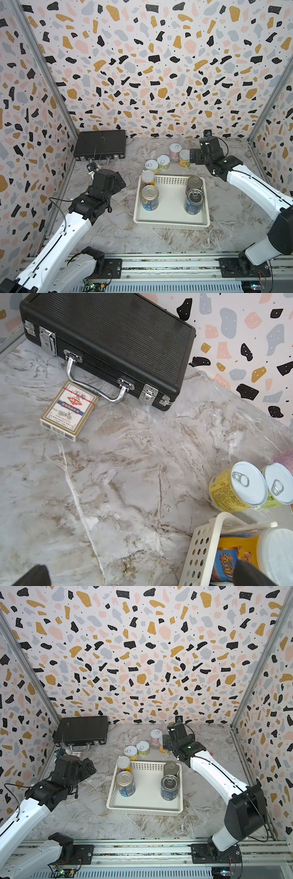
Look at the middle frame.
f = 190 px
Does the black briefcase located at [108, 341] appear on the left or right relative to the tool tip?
left

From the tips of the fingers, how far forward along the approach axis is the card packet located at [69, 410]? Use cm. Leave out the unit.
25.6

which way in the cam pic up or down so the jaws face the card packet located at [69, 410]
up

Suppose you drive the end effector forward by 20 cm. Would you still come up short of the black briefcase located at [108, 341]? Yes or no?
Yes.

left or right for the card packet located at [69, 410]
left

